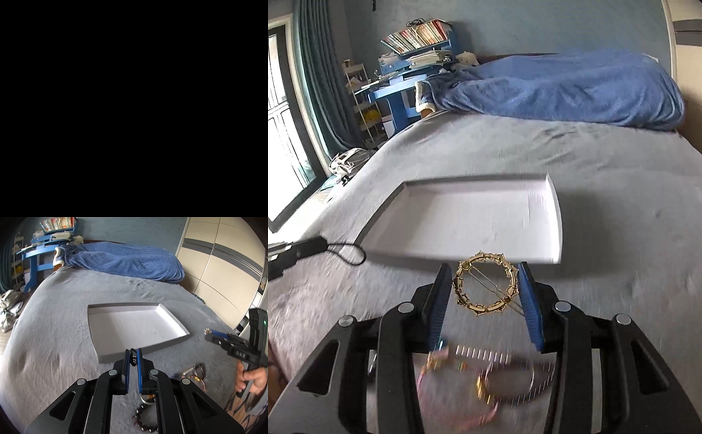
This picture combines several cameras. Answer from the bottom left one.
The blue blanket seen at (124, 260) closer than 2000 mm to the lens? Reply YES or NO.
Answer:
YES
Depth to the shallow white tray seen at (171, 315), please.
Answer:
386 mm
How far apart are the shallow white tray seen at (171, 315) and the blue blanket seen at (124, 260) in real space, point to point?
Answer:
774 mm
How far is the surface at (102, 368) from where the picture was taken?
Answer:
200 mm
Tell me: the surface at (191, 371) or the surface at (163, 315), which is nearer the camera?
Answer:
The surface at (191, 371)
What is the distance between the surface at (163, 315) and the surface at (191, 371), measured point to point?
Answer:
250 mm
